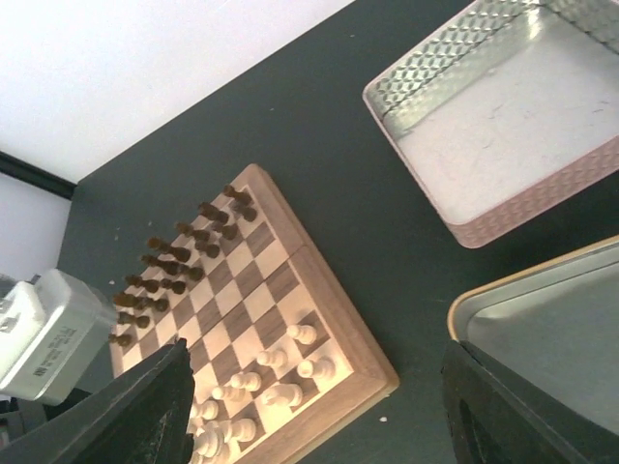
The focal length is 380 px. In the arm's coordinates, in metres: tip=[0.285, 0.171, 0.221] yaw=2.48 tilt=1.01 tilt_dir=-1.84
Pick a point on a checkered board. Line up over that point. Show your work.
Checkered board: at (269, 282)
Going straight down, the gripper lands at: (478, 394)
Error right in the picture ≈ -0.167 m
Error up in the picture ≈ 0.102 m
Picture right, in the arm's axes = (cos(yaw), sin(yaw)) = (cos(2.48), sin(2.48)) = (-0.789, 0.614)
Picture up, in the arm's axes = (-sin(yaw), cos(yaw)) = (-0.614, -0.789)
Move = error right × picture right + error up × picture up = -0.167 × (-0.789, 0.614) + 0.102 × (-0.614, -0.789) = (0.069, -0.183) m
Target = tip + move = (0.285, 0.171) + (0.069, -0.183) = (0.354, -0.012) m
Length of the move = √(0.069² + (-0.183)²) = 0.196 m
Lined up before the move (within 0.02 m)? 0.196 ≥ 0.02, so no
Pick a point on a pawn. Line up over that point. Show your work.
Pawn: at (304, 333)
Going straight down, the gripper lands at: (478, 394)
Error right in the picture ≈ -0.121 m
Error up in the picture ≈ 0.048 m
Picture right, in the arm's axes = (cos(yaw), sin(yaw)) = (cos(2.48), sin(2.48)) = (-0.789, 0.614)
Picture up, in the arm's axes = (-sin(yaw), cos(yaw)) = (-0.614, -0.789)
Move = error right × picture right + error up × picture up = -0.121 × (-0.789, 0.614) + 0.048 × (-0.614, -0.789) = (0.066, -0.112) m
Target = tip + move = (0.285, 0.171) + (0.066, -0.112) = (0.351, 0.059) m
Length of the move = √(0.066² + (-0.112)²) = 0.130 m
Lined up before the move (within 0.02 m)? 0.130 ≥ 0.02, so no
